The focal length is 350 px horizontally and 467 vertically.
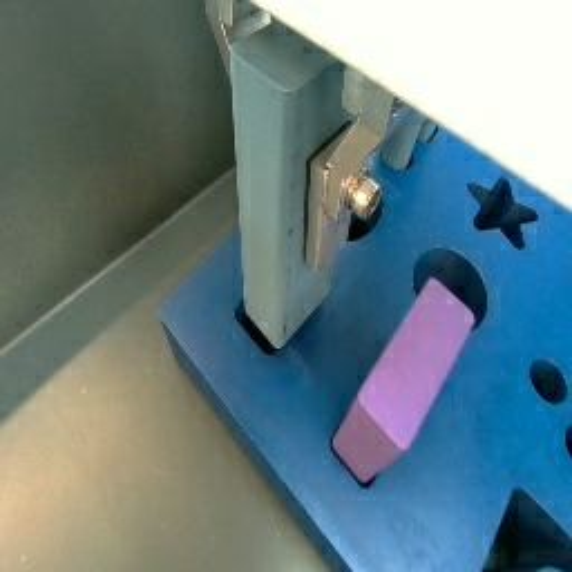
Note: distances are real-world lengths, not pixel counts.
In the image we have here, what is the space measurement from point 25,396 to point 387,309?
0.714ft

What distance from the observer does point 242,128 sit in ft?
0.368

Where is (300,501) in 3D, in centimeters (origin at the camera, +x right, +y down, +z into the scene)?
(0.9, 6.8, 14.6)

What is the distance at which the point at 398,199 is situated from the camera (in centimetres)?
22.1

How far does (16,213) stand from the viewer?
20.1cm

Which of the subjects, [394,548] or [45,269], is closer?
[394,548]

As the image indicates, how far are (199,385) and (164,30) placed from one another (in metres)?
0.169

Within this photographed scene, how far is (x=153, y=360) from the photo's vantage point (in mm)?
223

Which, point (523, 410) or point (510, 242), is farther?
point (510, 242)

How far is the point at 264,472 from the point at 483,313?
0.136 metres

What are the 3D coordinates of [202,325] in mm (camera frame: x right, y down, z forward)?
(-40, 15, 180)

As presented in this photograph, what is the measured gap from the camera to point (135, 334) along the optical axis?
0.753ft

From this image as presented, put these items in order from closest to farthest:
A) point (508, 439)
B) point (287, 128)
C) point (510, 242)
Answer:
point (287, 128), point (508, 439), point (510, 242)

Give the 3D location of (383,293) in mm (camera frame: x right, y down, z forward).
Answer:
(57, 3, 192)

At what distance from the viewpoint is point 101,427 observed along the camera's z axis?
205 mm

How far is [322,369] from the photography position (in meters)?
0.172

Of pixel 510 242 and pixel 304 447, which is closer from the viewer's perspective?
pixel 304 447

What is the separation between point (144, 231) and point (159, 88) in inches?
3.02

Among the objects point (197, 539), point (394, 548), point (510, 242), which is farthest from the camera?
point (510, 242)

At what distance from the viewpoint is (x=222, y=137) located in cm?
27.6

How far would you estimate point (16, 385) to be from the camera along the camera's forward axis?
0.697 ft

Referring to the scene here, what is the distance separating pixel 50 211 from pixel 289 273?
164 millimetres
